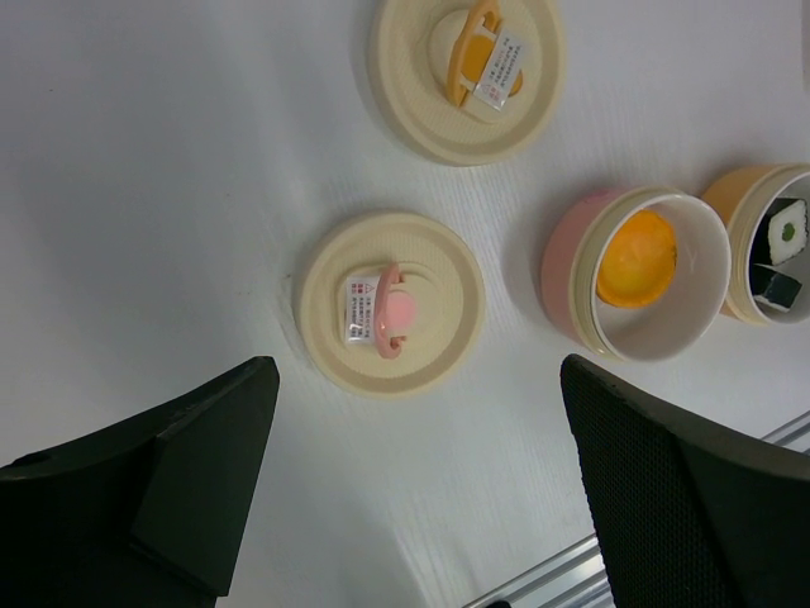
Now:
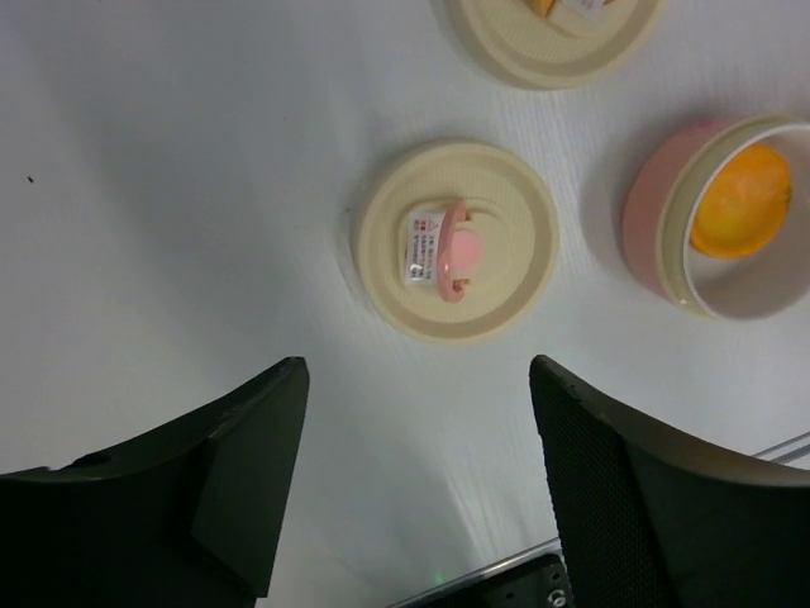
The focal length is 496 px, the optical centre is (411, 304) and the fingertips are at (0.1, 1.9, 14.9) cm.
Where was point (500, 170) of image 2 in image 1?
[429, 236]
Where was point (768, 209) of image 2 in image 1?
[660, 265]
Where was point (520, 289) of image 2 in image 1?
[453, 343]
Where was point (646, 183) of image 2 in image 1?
[557, 244]
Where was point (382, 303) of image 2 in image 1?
[324, 362]
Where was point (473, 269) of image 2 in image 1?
[408, 327]
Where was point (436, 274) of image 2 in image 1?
[373, 333]
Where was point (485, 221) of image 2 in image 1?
[417, 282]
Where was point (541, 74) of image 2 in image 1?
[459, 153]
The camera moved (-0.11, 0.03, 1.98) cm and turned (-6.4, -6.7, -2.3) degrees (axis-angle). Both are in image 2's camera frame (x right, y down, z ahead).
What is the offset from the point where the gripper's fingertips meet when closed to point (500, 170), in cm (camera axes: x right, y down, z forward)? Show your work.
Match in image 1: (429, 236)
Lens distortion: small
Corrected for the turn = (429, 236) rotated by (6.4, 6.7, 2.3) degrees = (493, 179)
Disparity in y = 179 - 170 = 9 px, too small to triangulate
Estimated depth: about 26.7 cm
Right of the camera = (x - centre x) * depth / focal length = (500 - 411) * 26.7 / 496 = 4.8 cm
Down from the camera = (y - centre y) * depth / focal length = (170 - 304) * 26.7 / 496 = -7.2 cm
From the fingertips = (right, down, depth) - fingertips = (4.8, -7.2, 26.7) - (0.1, 1.9, 14.9) = (4.7, -9.1, 11.8) cm
Would closing now pinch that exact spot? no
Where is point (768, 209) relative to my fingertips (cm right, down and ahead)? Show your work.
Match in image 1: (660, 265)
Lens distortion: small, but the parallax is too slight for a reliable depth
Estimated depth: about 27.3 cm
Right of the camera: about 20.0 cm
Down from the camera: about -5.3 cm
From the fingertips = (right, down, depth) - fingertips = (20.0, -5.3, 27.3) - (0.1, 1.9, 14.9) = (19.9, -7.2, 12.4) cm
Would closing now pinch that exact spot? no
